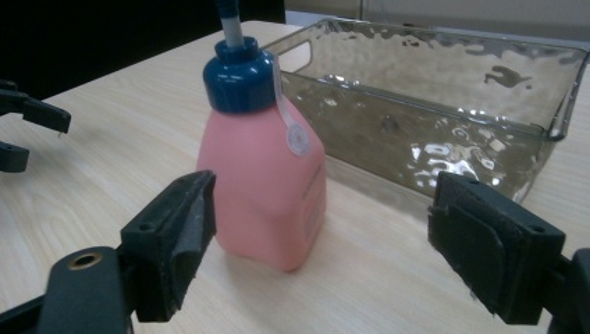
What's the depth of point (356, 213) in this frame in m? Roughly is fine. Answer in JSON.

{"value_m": 0.23}

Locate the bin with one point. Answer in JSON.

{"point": [445, 118]}

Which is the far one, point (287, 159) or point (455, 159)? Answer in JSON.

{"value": "point (455, 159)"}

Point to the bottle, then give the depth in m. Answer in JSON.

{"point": [269, 181], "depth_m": 0.15}

